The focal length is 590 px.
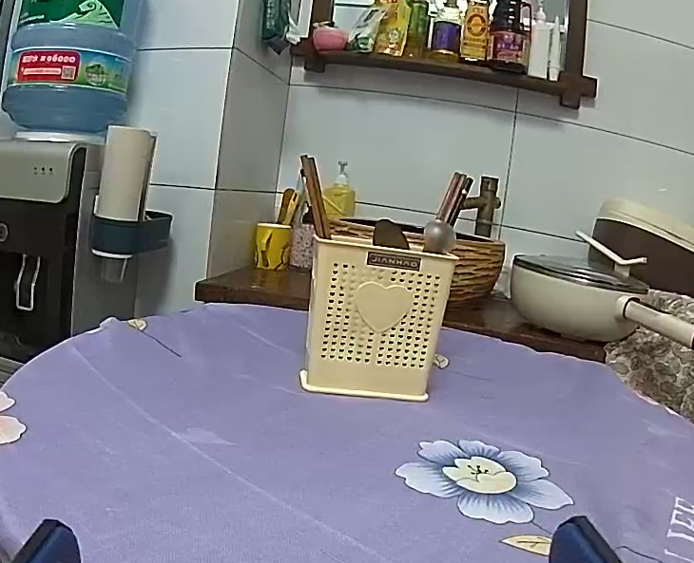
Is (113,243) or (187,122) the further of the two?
(187,122)

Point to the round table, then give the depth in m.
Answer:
(294,497), 0.370 m

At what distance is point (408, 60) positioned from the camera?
135.4cm

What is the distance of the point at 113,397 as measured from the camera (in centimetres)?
48.4

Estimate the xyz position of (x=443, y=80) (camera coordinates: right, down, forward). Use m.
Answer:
(0.250, -0.523, 1.437)

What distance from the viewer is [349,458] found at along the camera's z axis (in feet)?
1.45

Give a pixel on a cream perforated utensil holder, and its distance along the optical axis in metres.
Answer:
(375, 323), 0.577 metres

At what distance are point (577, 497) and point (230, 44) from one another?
1043mm

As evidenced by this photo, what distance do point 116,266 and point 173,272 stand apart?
196mm

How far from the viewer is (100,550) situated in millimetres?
274

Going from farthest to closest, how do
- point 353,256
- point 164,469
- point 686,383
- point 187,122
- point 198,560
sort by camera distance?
point 187,122 > point 686,383 > point 353,256 > point 164,469 > point 198,560

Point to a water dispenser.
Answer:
[28, 270]

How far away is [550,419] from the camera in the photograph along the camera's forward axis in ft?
1.88

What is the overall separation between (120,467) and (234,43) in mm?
971

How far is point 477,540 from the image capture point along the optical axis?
34.1cm

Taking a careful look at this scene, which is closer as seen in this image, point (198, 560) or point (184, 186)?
point (198, 560)

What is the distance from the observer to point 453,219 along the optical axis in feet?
2.11

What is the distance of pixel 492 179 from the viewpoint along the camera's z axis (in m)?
1.36

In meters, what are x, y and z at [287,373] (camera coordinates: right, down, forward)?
(-0.064, 0.099, 0.623)

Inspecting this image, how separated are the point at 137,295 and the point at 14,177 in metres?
0.40
